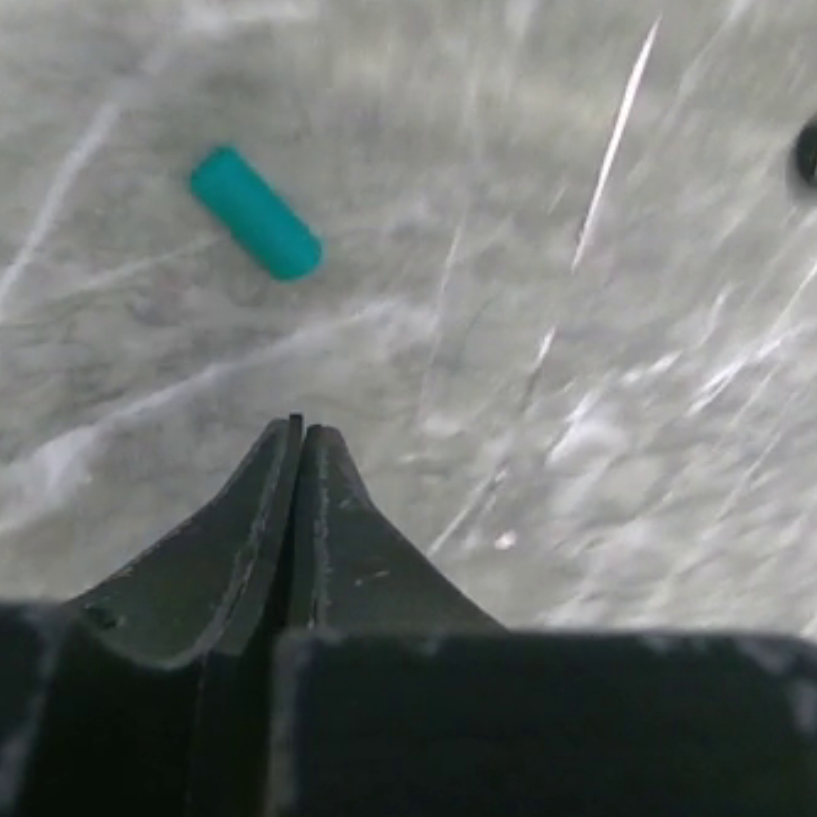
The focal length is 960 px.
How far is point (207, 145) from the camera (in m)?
0.196
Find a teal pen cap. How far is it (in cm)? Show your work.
Position in the image: (253, 212)
Edges: (204, 161), (311, 273)
Size in the image = √((311 − 204)² + (273 − 161)²) = 155 px
Real size ≈ 3.1 cm
Depth = focal length × real size ÷ size in the image = 960 × 3.1 ÷ 155 = 19.2 cm
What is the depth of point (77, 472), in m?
0.205
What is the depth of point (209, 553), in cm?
9.2
